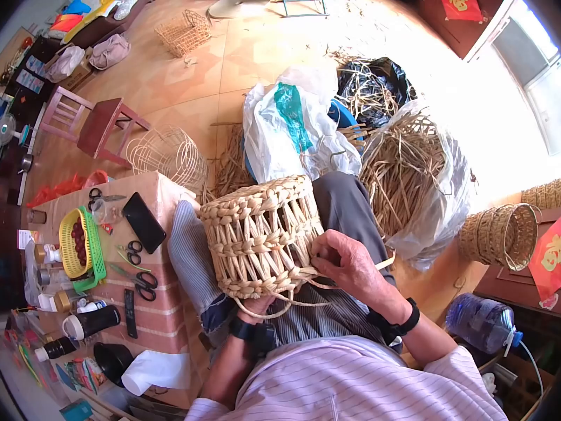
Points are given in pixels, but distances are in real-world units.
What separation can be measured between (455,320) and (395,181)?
74.7cm

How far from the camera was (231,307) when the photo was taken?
39.8 cm

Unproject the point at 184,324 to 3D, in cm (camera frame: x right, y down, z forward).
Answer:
(-27.8, 33.2, 51.9)

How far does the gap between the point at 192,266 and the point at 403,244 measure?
0.720 m

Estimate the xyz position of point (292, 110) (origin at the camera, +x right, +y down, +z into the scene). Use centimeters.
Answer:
(4.6, -36.4, 72.0)

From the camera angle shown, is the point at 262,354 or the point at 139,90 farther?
the point at 139,90

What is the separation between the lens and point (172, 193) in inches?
21.53

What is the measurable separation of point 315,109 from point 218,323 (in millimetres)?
744

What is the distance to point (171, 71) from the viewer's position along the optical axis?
1.022 metres

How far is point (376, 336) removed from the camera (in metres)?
0.342

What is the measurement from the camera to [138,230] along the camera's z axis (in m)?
0.469

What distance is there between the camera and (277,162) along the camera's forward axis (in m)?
0.662

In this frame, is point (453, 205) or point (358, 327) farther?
point (453, 205)

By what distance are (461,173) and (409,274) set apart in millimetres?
494

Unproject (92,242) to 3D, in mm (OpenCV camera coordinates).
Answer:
(-540, 90, 437)

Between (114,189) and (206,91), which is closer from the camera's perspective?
(114,189)

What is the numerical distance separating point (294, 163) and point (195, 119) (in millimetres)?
632

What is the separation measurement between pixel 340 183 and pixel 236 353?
15.44 inches

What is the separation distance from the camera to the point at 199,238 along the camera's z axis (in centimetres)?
44.4

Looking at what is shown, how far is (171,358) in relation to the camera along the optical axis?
0.428 meters

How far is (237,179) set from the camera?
0.889m

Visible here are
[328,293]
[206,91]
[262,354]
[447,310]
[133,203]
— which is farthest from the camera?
[206,91]

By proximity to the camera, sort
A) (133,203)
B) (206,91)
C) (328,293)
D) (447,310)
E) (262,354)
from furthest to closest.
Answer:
(206,91)
(447,310)
(133,203)
(328,293)
(262,354)
